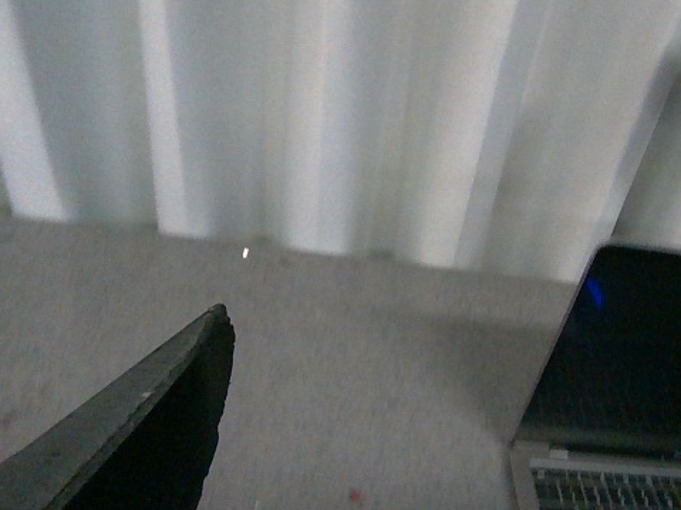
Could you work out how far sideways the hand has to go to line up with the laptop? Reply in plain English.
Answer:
For the laptop: 159 mm to the right.
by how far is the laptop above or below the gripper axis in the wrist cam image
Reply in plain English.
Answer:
It's 330 mm down.
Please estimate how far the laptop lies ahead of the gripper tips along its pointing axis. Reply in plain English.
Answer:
Approx. 215 mm.
